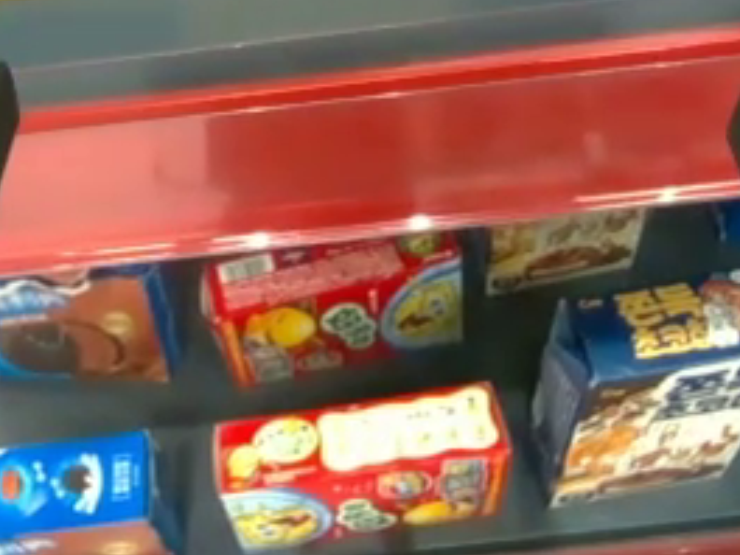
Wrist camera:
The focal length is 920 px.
the cracker box at pixel column 351, row 469 tip-to-tip length:
145 mm
